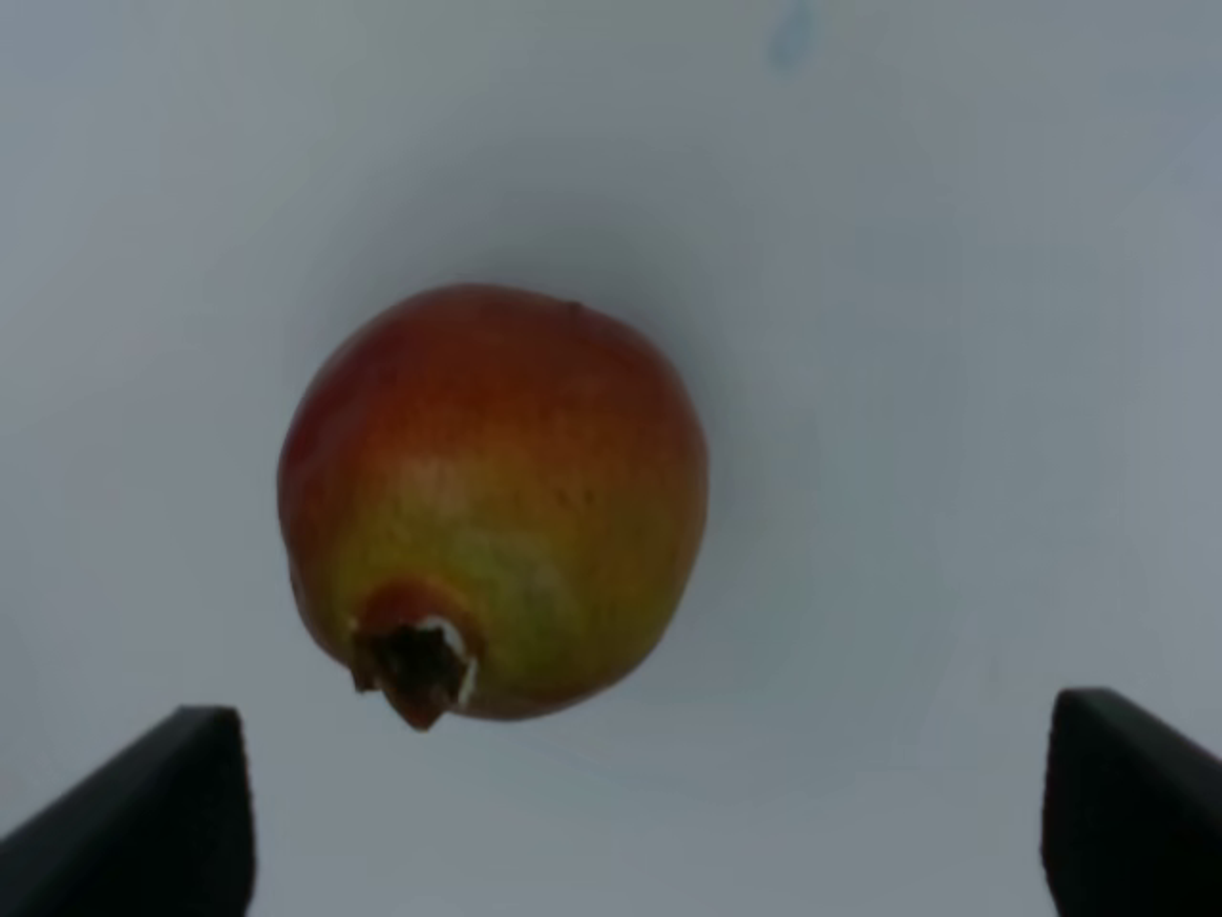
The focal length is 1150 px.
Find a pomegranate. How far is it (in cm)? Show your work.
Pixel: (495, 501)
Edge pixels: (472, 285), (516, 719)
Size in pixels = √((516 − 472)² + (719 − 285)²) = 436 px
True size ≈ 7.4 cm
Depth = focal length × true size / size in pixels = 1150 × 7.4 / 436 = 19.5 cm
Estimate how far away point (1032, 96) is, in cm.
23.8
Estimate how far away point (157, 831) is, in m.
0.10
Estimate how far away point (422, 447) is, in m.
0.18
